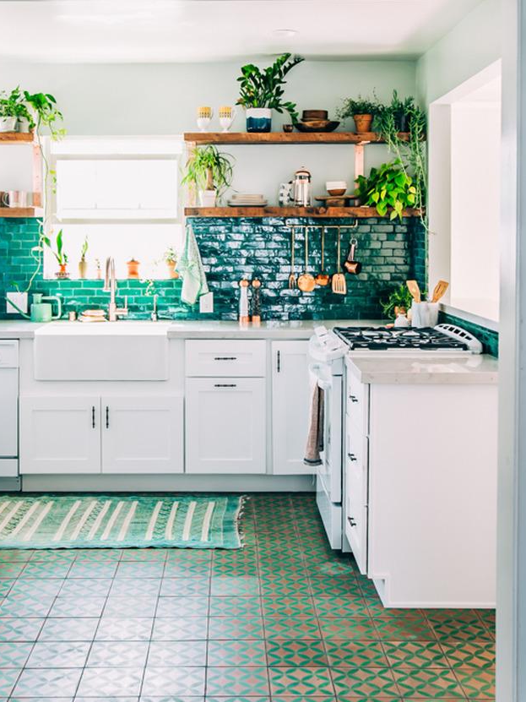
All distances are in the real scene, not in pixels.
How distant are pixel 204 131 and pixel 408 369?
2.69 meters

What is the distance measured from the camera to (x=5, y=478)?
18.5 ft

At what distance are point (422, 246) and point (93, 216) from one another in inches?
85.4

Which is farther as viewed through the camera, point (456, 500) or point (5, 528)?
point (5, 528)

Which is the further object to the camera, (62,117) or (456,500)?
(62,117)

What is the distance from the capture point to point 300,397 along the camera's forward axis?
5518 mm

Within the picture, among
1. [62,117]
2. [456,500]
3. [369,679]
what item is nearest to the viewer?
[369,679]

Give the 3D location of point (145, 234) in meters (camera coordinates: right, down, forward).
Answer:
(-0.79, -0.78, 6.29)

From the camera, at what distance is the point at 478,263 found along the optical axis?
214 inches

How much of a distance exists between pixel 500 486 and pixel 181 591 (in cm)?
223

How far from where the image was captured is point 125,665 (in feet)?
10.9

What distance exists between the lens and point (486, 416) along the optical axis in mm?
3792

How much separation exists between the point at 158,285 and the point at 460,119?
215cm

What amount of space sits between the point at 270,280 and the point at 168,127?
118 cm

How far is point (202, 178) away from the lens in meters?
6.03

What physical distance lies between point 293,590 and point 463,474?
0.90 metres

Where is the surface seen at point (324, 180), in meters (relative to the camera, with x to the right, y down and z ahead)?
(0.40, -1.10, 6.09)

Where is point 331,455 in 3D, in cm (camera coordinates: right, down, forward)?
(33, 50, 453)

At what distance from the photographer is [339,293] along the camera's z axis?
613 cm

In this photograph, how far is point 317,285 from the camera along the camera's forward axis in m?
6.12

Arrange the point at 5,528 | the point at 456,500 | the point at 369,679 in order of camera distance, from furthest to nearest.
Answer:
the point at 5,528, the point at 456,500, the point at 369,679

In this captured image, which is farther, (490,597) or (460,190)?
(460,190)

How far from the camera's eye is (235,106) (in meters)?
6.04
